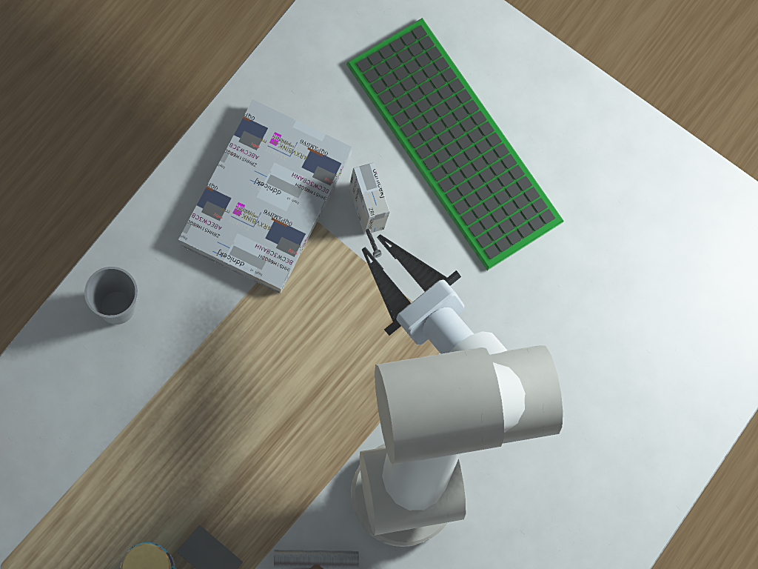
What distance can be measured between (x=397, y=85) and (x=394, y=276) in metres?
0.275

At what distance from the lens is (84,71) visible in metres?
2.893

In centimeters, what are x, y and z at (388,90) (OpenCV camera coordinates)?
(1.4, -27.5, 209.2)

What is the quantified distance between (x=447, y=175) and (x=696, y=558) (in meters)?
1.089

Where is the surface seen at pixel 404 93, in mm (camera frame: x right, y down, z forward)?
(36, -270, 2093)

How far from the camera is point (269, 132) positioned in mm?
2046

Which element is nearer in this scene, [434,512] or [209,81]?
[434,512]

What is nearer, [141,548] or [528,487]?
[141,548]

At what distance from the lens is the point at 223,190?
2.022 metres

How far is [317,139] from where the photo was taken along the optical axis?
6.726 feet

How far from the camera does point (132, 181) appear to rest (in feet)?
9.349

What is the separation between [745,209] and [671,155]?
0.427ft

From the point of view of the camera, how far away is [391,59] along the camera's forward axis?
6.889ft

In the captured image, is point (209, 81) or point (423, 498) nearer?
point (423, 498)

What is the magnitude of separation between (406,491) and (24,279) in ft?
4.234

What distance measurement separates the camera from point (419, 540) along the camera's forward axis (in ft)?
6.330

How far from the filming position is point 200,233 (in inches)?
78.93
